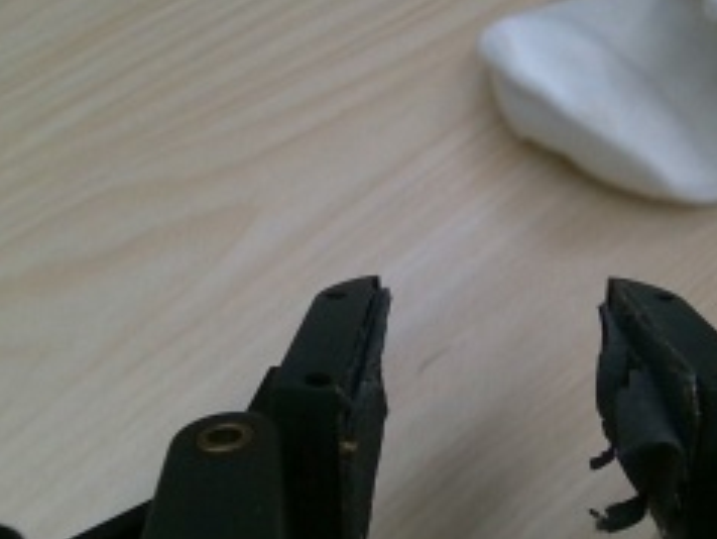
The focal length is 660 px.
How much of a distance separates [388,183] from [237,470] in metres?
0.114

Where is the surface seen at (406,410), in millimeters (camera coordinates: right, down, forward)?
(11, 30, 137)

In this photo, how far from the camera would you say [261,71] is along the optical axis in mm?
195

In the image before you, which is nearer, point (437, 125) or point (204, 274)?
point (204, 274)

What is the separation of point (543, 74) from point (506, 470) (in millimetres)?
100

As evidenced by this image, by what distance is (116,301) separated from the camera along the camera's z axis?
0.158m

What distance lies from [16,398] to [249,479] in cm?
10.3

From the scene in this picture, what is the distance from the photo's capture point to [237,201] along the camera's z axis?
6.72 inches

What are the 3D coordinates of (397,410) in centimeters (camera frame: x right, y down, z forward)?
(0.9, 3.0, 13.8)

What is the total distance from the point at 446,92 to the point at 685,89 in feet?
0.216

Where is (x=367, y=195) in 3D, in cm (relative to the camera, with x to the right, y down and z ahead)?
(0.3, -1.9, 16.8)

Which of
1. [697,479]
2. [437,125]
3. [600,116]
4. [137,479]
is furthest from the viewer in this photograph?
[437,125]

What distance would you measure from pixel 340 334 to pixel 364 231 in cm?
7.7

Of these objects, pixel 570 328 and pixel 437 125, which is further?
pixel 437 125

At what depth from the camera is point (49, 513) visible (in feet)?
0.436

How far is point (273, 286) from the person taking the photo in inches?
6.15

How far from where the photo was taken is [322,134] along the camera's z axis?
0.180m

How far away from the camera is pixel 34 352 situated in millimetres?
152

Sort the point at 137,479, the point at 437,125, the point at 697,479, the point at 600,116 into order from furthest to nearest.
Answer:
the point at 437,125, the point at 600,116, the point at 137,479, the point at 697,479

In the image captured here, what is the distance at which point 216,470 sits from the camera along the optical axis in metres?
0.066

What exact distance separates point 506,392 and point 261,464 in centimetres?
8.2

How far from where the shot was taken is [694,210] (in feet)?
0.521

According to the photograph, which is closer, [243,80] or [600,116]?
[600,116]
